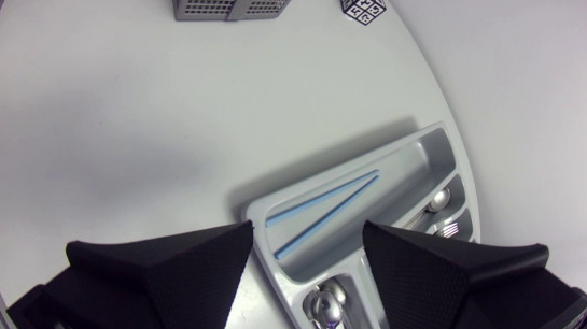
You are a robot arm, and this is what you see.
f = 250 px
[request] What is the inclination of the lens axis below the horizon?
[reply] 57 degrees
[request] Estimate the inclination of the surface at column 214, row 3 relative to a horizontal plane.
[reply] 88 degrees
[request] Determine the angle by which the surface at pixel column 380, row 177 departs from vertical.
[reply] 87 degrees
